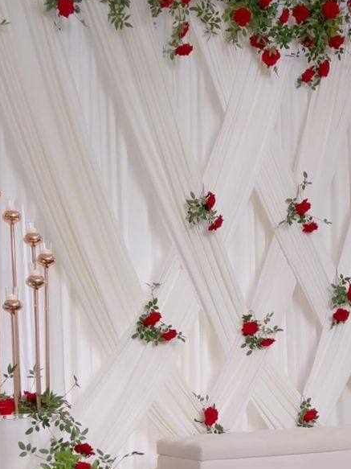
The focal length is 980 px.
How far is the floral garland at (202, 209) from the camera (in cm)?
492.6
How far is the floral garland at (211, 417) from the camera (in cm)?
485.2
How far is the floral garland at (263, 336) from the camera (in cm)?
504.3
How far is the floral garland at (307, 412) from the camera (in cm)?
517.6
